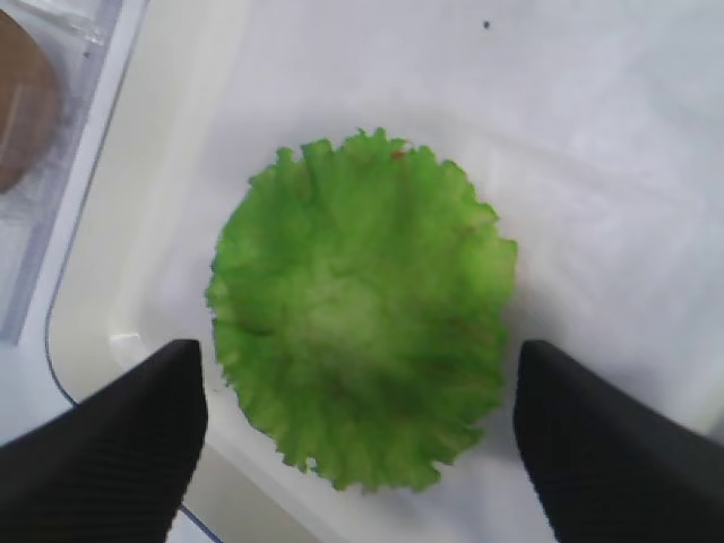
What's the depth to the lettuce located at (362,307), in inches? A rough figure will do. 7 inches, roughly.
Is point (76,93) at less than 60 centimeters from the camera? yep
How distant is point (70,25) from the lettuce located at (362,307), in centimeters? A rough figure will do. About 21 centimeters.
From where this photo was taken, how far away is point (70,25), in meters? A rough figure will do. Roughly 0.27 meters.
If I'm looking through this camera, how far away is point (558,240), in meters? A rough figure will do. The camera is 0.17 meters from point (558,240).
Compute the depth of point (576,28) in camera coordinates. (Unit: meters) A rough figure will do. 0.16 meters from the camera.
